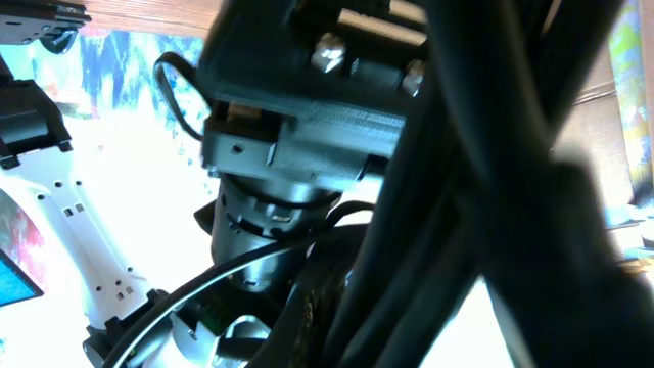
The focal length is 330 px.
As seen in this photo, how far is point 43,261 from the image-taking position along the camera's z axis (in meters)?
1.231

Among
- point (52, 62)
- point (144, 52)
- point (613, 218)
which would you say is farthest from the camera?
point (52, 62)

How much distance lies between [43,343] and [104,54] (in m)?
1.220

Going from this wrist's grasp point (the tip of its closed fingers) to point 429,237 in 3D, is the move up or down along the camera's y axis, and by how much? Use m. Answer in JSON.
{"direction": "up", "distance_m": 0.024}

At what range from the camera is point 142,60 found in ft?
2.976

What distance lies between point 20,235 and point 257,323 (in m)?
1.525

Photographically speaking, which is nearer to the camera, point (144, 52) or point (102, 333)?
point (102, 333)

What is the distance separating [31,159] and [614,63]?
0.948 metres

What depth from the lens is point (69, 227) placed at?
33.8cm

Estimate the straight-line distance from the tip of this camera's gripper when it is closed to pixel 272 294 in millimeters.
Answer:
96

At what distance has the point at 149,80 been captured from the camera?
92.3 centimetres

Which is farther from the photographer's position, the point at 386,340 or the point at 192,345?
the point at 192,345

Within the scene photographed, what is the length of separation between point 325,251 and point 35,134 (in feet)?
1.111

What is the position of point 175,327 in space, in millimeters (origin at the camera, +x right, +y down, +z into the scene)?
(-92, 86, 199)

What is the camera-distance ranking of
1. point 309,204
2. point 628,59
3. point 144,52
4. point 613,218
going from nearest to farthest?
point 309,204 < point 628,59 < point 613,218 < point 144,52

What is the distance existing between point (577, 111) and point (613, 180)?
0.590 ft

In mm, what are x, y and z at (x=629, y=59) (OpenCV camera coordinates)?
(593, -245, 648)

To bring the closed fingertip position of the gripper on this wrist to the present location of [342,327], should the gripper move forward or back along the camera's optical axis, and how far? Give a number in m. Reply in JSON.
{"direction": "back", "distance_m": 0.025}

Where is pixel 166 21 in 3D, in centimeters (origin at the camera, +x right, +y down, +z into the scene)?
(-28.1, -28.2, 57.2)

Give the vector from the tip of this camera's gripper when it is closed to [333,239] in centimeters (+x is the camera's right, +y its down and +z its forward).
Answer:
(0.4, -0.7, 6.7)

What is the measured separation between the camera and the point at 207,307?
7.16 inches

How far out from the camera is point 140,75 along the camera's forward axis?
3.029 feet

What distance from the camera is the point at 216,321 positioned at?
0.179 metres

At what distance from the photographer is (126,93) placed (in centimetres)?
95.0

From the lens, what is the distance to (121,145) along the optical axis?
1.016m

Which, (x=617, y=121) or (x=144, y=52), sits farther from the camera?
(x=144, y=52)

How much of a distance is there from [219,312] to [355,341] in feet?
0.443
